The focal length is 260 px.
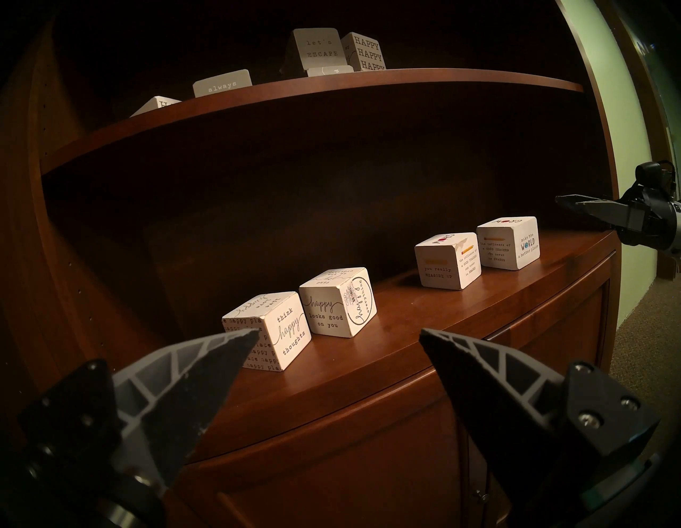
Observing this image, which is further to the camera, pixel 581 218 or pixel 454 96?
pixel 581 218

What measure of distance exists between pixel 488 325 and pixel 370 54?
1.539ft

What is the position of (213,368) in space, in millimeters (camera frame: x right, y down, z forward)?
(-43, 36, 83)

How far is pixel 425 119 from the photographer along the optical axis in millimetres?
453

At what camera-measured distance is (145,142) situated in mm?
226

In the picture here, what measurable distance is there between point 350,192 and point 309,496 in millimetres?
529

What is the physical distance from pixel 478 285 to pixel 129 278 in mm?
541

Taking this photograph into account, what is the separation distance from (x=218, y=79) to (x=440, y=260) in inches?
16.18

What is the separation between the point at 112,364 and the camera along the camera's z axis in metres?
0.255

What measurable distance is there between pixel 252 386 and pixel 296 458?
9.6 cm

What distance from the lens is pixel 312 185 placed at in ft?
1.729

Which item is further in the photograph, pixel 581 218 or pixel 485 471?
pixel 581 218

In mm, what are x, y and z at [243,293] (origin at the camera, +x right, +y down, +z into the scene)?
(-193, 64, 518)

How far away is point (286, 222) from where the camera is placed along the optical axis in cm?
52.3

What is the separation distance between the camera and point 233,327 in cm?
31.9

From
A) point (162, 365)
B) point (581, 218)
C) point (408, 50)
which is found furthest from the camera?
point (408, 50)

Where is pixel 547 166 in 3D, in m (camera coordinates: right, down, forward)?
(0.490, -0.227, 0.535)

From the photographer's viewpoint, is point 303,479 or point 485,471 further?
point 485,471

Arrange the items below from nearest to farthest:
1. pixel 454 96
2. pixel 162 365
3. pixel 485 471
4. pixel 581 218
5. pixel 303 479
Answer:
pixel 162 365, pixel 303 479, pixel 454 96, pixel 485 471, pixel 581 218

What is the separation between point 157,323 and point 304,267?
29.0cm

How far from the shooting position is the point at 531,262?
417 millimetres

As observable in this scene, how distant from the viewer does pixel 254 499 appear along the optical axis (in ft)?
0.877

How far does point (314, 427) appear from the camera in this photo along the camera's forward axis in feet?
0.870
